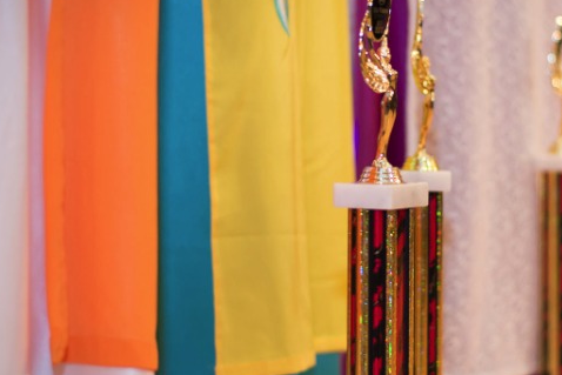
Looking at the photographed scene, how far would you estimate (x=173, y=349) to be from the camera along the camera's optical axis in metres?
2.49

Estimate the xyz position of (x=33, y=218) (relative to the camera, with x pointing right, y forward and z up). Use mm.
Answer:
(-316, 1922, -40)

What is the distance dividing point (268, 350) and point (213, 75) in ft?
1.47

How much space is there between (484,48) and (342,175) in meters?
0.64

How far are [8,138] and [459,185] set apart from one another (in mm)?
1328

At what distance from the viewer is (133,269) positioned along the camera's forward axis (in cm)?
189

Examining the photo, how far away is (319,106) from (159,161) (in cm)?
30

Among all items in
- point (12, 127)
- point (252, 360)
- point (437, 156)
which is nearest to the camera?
point (12, 127)

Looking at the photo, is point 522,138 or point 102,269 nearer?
point 102,269

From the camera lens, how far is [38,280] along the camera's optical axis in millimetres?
1924

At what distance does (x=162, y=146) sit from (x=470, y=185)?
2.67 ft

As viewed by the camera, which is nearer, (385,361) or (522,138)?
(385,361)

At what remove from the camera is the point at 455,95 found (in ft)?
9.67

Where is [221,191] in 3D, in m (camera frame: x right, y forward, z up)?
(-0.09, 2.36, -0.01)

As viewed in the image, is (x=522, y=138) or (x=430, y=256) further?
(x=522, y=138)

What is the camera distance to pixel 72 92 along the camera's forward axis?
1918 millimetres

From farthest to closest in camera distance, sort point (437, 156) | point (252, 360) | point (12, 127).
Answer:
point (437, 156) → point (252, 360) → point (12, 127)

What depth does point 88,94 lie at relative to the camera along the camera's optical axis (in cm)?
192

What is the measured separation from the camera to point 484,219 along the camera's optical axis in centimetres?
303

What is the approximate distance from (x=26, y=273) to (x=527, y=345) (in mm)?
1619

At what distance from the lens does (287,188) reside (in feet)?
7.73

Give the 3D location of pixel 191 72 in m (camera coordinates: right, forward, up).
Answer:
(-0.14, 2.37, 0.18)

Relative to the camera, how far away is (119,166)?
1.90 meters
